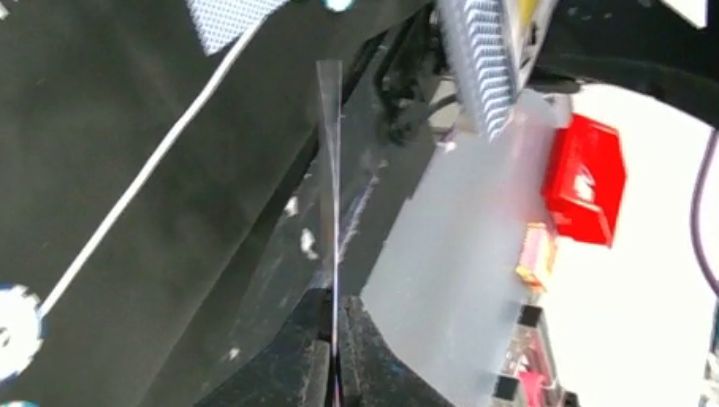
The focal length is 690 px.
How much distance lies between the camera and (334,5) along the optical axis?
1.445 ft

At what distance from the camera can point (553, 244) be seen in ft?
3.11

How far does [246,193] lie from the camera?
0.39 metres

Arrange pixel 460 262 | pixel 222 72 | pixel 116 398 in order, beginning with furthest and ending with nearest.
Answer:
pixel 460 262 > pixel 222 72 > pixel 116 398

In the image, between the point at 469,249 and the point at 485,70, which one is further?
the point at 469,249

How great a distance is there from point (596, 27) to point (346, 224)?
255mm

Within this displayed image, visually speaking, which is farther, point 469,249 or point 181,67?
point 469,249

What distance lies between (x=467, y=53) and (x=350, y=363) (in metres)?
0.12

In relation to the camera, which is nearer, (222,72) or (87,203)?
(87,203)

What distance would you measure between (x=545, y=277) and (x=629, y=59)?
0.71m

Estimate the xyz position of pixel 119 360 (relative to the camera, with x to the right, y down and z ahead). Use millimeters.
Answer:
(-113, 74, 318)

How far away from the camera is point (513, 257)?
0.85 metres

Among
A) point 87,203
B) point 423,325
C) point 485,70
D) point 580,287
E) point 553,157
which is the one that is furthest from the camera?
point 580,287

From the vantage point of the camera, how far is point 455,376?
2.369ft

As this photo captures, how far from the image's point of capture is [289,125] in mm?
414

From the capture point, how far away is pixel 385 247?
54.4 centimetres

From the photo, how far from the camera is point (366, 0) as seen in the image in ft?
1.56

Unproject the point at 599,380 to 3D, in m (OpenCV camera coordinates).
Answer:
(0.427, 0.316, 1.217)

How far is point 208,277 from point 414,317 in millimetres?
283

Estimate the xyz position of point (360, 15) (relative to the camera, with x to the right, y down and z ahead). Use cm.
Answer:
(0.0, -12.8, 47.0)

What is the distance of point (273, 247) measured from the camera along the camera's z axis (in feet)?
1.38

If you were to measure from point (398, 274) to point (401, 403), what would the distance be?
0.49 m

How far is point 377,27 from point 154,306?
0.860ft
